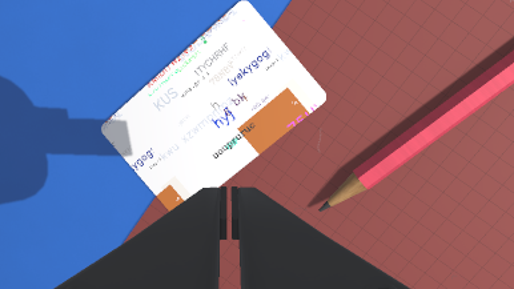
1. Find the gripper displacement, left-right and up-down in the camera view, that aligns it with the pencil at [497, 79].
Aiming the tool tip at the pencil at [497, 79] without moving forward requires 100 mm right and 10 mm up.
2. How far must the arm move sideways so the gripper is aligned with the card at [213, 108]?
Lining my fingers up with the card at [213, 108] takes a sideways move of 6 mm left.
3. Work out how the tool tip must move in its own frame to touch pixel [340, 77].
Relative to the jaws and in their own frame, pixel [340, 77] is 46 mm right, 6 mm up and 88 mm forward.
4. Estimate how far pixel [296, 167] sits to the left or right of the gripper tips.
Seen from the wrist camera, pixel [296, 167] is offset from the fingertips by 29 mm right.
5. How far ahead along the tool axis is the pencil at [497, 79] from the TCP?
The remaining forward travel before the fingers are even with the pencil at [497, 79] is 71 mm.
6. Along the approach direction, how far must the gripper still advance to reach the card at [213, 108]?
To be level with the card at [213, 108], the gripper must still advance 92 mm.
